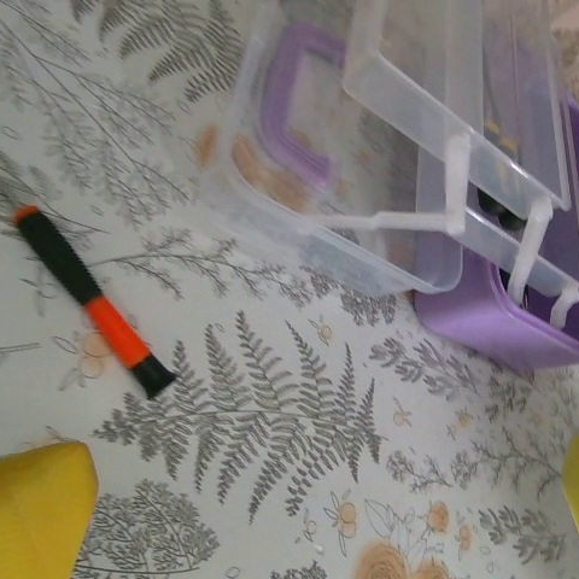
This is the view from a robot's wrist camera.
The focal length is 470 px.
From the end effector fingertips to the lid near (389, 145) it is 314 mm.
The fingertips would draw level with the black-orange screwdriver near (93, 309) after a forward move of 103 mm.
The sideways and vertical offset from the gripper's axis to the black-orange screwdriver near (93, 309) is 97 mm to the left and 21 mm down.
